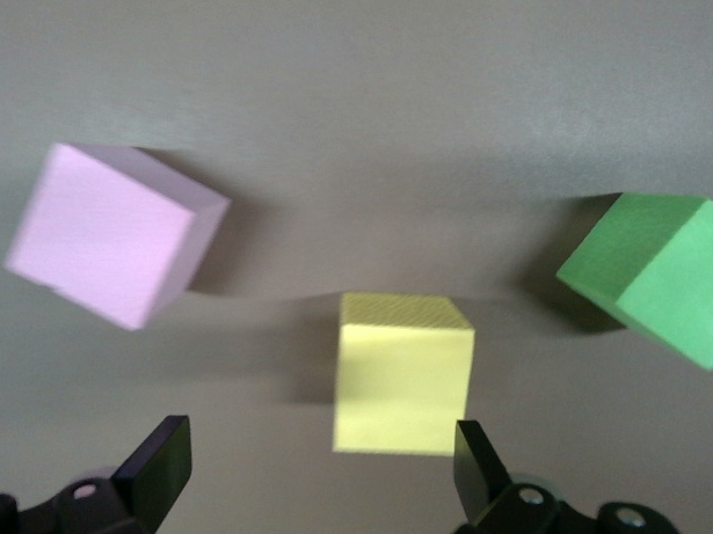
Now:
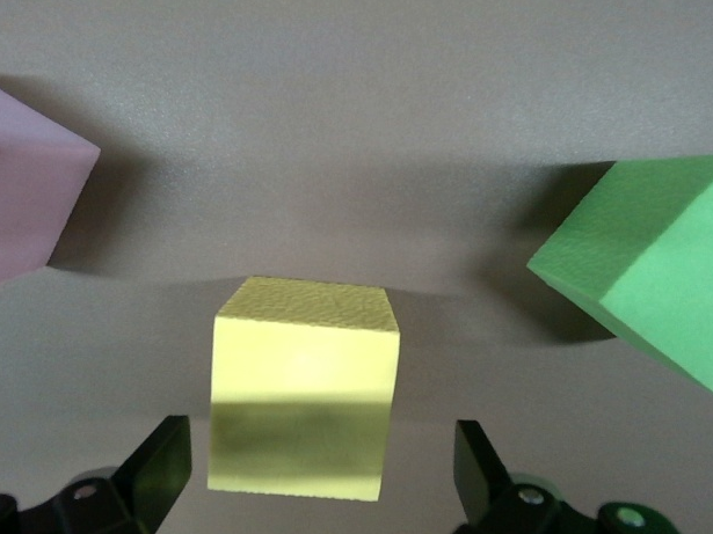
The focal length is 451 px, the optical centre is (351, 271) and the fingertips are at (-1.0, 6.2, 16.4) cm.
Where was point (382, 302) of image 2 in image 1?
[451, 308]
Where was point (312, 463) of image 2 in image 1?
[410, 430]
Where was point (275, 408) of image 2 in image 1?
[384, 389]
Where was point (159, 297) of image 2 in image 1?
[275, 310]
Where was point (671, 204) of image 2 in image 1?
[664, 231]
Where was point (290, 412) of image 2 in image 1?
[394, 392]
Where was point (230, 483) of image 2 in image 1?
[350, 446]
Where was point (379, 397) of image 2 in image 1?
[458, 380]
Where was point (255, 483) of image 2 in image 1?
[369, 445]
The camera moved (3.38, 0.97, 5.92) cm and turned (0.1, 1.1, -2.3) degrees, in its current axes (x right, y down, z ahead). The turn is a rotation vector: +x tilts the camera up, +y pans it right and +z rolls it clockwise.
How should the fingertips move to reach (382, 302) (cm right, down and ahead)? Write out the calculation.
In image 1: (451, 308)
Lens distortion: small
Without the rotation = (451, 308) rotated by (-0.1, -1.1, 2.3) degrees = (440, 312)
Parallax in x = 440 - 382 = 58 px
Pixels from centre = 440 - 351 = 89 px
Depth = (focal length * move right - pixels from centre * move ahead) / parallax = (451 * 3.38 - 89 * 5.92) / 58 = (1524.38 - 526.88) / 58 = 997.5 / 58 = 17.2 cm
Right of the camera = (x - centre x) * depth / focal length = (382 - 351) * 17.2 / 451 = 1.2 cm
Down from the camera = (y - centre y) * depth / focal length = (302 - 271) * 17.2 / 451 = 1.2 cm
Offset = (right, down, depth) - fingertips = (1.2, 1.2, 17.2) - (-1.0, 6.2, 16.4) = (2.2, -5.0, 0.8) cm
Between the fingers? no
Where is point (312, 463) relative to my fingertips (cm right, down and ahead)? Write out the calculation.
In image 1: (410, 430)
Lens distortion: small
Without the rotation = (410, 430) rotated by (-0.1, -1.1, 2.3) degrees = (395, 433)
Parallax in x = 395 - 312 = 83 px
Pixels from centre = 395 - 351 = 44 px
Depth = (focal length * move right - pixels from centre * move ahead) / parallax = (451 * 3.38 - 44 * 5.92) / 83 = (1524.38 - 260.48) / 83 = 1263.9 / 83 = 15.2 cm
Right of the camera = (x - centre x) * depth / focal length = (312 - 351) * 15.2 / 451 = -1.3 cm
Down from the camera = (y - centre y) * depth / focal length = (463 - 271) * 15.2 / 451 = 6.5 cm
Offset = (right, down, depth) - fingertips = (-1.3, 6.5, 15.2) - (-1.0, 6.2, 16.4) = (-0.3, 0.3, -1.2) cm
Between the fingers? yes
